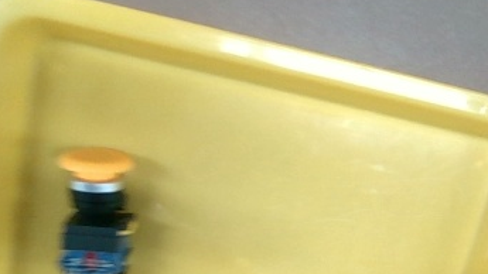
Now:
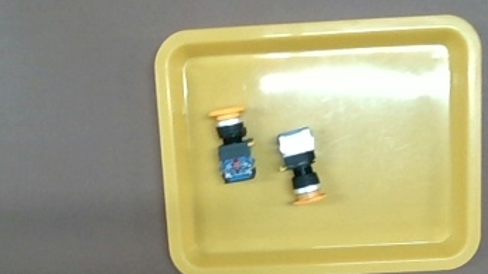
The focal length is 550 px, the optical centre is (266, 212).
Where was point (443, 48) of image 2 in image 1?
out of view
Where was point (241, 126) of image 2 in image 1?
[117, 195]
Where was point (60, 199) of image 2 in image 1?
out of view
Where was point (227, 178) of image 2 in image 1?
out of view
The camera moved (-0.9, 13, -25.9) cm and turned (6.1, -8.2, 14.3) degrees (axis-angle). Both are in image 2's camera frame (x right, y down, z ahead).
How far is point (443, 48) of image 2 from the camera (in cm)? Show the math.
Match in image 1: out of view, so can't triangulate
Depth: about 57.6 cm
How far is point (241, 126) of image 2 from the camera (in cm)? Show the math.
Match in image 1: (117, 195)
Lens distortion: small
Corrected for the turn = (117, 195) rotated by (-6.1, 8.2, -14.3) degrees = (205, 280)
Disparity in y = 280 - 126 = 154 px
Pixels from centre = 280 - 212 = 68 px
Depth = (focal length * move down - pixels from centre * move ahead) / disparity = (550 * 13 - 68 * (-25.9)) / 154 = (7150 - (-1761.2)) / 154 = 8911.2 / 154 = 57.9 cm
